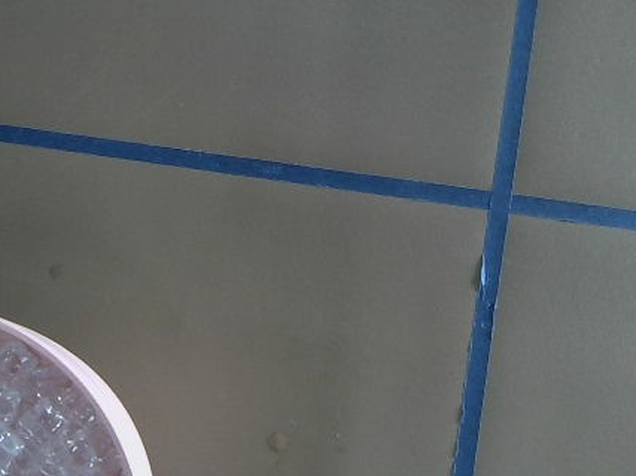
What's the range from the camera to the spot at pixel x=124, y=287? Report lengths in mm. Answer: 375
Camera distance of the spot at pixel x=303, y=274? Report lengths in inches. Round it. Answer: 15
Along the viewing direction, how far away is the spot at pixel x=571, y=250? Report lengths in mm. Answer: 362
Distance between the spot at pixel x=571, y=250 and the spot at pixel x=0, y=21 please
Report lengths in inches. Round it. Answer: 14
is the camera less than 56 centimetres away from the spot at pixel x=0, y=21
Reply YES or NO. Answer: YES
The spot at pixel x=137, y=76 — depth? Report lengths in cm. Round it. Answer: 38
